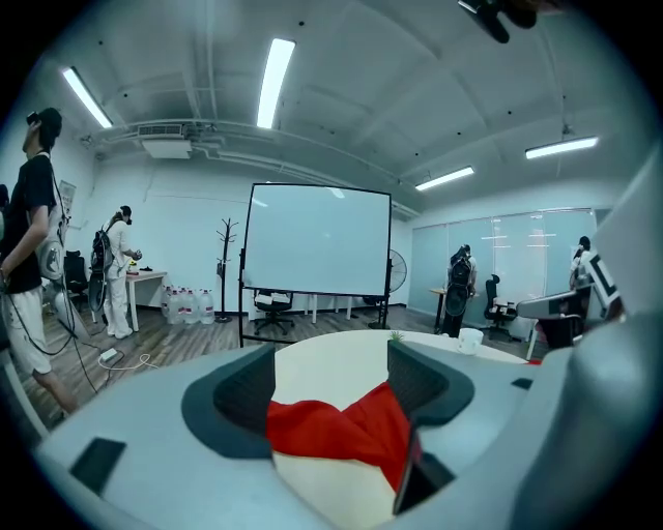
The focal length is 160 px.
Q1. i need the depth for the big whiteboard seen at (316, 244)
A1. 121 centimeters

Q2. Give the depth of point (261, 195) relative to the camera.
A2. 117 centimeters

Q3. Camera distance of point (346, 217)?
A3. 121 centimeters

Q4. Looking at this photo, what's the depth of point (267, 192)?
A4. 117 centimeters

